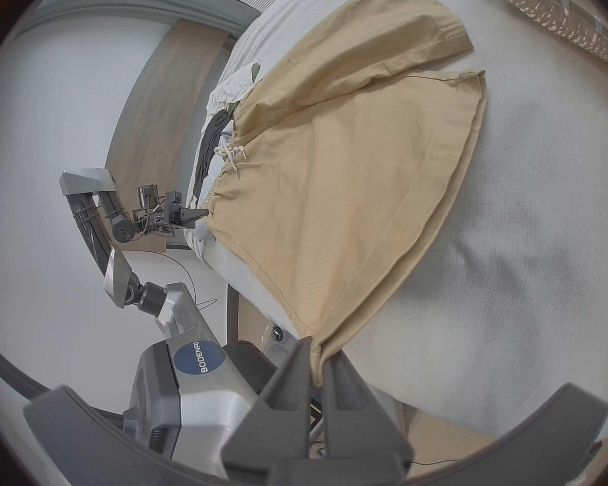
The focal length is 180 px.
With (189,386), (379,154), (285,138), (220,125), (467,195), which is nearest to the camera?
(467,195)

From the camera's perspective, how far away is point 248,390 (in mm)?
177

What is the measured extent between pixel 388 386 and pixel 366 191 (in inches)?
7.16

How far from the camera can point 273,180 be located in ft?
0.86

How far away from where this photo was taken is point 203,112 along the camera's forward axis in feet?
2.81

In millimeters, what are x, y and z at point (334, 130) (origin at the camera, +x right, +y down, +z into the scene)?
(32, -123, 179)

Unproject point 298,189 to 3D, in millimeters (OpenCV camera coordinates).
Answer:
(-7, -65, 218)

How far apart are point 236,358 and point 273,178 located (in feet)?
1.07

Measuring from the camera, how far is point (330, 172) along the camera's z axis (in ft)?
0.58

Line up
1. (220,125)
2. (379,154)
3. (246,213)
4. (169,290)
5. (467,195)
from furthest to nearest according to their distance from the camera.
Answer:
(220,125), (169,290), (246,213), (379,154), (467,195)

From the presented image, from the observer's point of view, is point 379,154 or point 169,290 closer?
point 379,154

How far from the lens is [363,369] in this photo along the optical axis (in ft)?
0.51

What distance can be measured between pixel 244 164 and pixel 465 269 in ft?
1.18

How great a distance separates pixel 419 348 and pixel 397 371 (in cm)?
3.3

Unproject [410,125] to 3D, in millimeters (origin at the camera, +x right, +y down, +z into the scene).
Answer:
(85, -96, 118)

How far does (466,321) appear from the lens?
95 millimetres

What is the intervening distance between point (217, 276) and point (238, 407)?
114.7 centimetres

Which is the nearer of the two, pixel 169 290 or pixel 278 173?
pixel 278 173

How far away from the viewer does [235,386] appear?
178 mm

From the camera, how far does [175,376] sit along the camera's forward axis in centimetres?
17.1

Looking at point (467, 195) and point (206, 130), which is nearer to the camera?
point (467, 195)

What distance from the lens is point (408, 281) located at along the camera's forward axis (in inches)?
5.15

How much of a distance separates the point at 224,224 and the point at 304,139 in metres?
0.23
